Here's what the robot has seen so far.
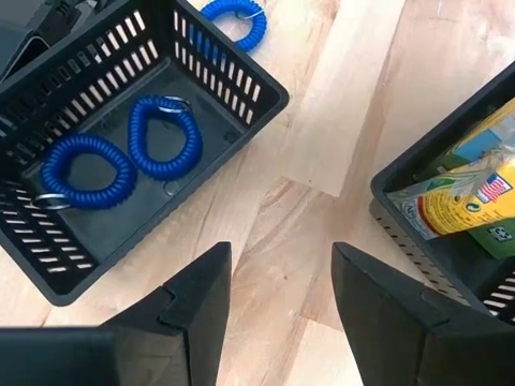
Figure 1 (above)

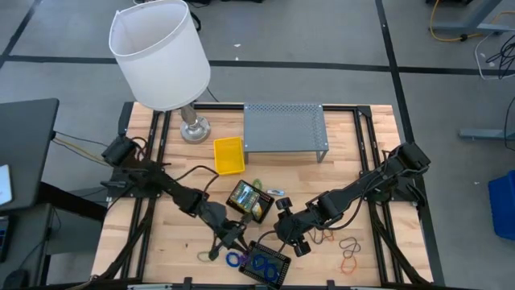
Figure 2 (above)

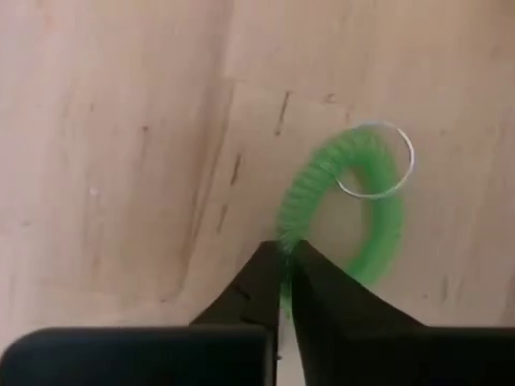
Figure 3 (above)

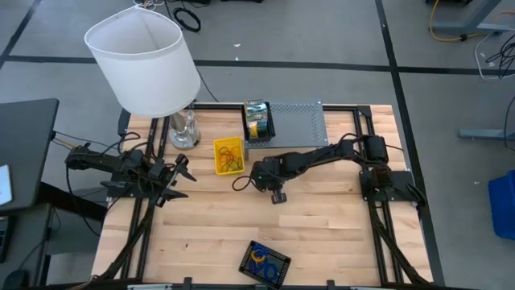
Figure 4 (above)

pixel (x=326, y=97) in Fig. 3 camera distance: 10.3 centimetres
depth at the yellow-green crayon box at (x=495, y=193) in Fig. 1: 14.6 centimetres
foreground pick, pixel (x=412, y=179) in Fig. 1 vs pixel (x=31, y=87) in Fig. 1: pixel (x=31, y=87) in Fig. 1
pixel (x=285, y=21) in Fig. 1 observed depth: 26.4 centimetres
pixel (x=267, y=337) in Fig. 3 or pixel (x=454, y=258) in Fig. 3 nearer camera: pixel (x=267, y=337) in Fig. 3
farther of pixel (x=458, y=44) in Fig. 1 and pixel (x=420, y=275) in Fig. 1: pixel (x=458, y=44) in Fig. 1
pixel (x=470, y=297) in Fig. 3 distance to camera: 11.3 centimetres
